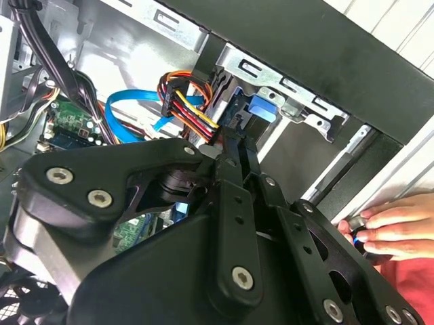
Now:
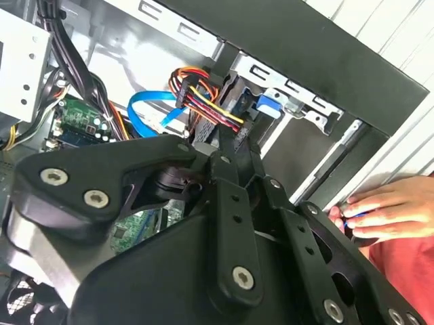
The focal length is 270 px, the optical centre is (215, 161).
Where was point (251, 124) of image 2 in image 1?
[243, 129]
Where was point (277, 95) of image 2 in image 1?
[272, 96]
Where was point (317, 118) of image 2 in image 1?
[319, 123]
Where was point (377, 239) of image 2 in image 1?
[391, 256]
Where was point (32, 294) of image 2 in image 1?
[18, 304]
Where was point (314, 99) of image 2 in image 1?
[315, 101]
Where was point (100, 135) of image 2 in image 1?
[92, 139]
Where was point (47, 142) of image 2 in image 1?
[38, 145]
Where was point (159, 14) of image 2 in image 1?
[133, 0]
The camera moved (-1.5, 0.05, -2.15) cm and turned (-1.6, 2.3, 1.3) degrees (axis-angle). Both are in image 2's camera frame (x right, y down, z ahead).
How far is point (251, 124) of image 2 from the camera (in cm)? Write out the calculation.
In image 1: (243, 129)
Lens distortion: small
Corrected for the turn = (243, 129) rotated by (1.6, -2.3, -1.3) degrees = (231, 121)
Shift in x = 231 - 251 = -20 px
Pixels from centre = 231 - 215 = 16 px
Depth = (focal length * move right - pixels from centre * move ahead) / shift = (270 * (-1.5) - 16 * (-2.15)) / (-20) = (-405 - (-34.4)) / (-20) = -370.6 / (-20) = 18.5 cm
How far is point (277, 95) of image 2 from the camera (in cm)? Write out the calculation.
In image 1: (272, 96)
Lens distortion: small
Corrected for the turn = (272, 96) rotated by (1.6, -2.3, -1.3) degrees = (260, 87)
Shift in x = 260 - 277 = -17 px
Pixels from centre = 260 - 215 = 45 px
Depth = (focal length * move right - pixels from centre * move ahead) / shift = (270 * (-1.5) - 45 * (-2.15)) / (-17) = (-405 - (-96.75)) / (-17) = -308.25 / (-17) = 18.1 cm
